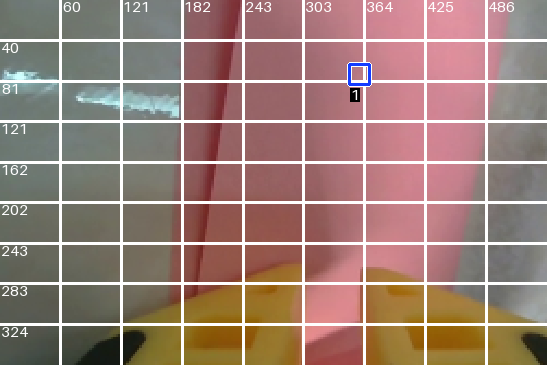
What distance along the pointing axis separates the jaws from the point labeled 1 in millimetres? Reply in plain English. Approx. 22 millimetres.
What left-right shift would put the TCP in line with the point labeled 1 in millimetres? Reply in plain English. About 6 millimetres to the right, I think.
